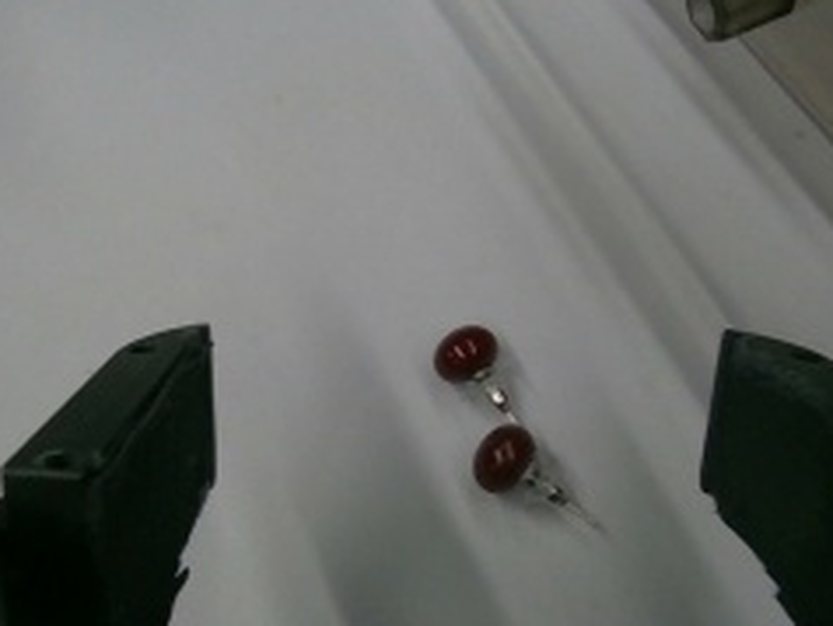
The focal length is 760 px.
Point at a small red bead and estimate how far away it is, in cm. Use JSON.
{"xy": [505, 449], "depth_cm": 12.1}
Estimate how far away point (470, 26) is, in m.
0.167
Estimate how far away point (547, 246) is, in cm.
14.2
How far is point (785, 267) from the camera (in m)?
0.133
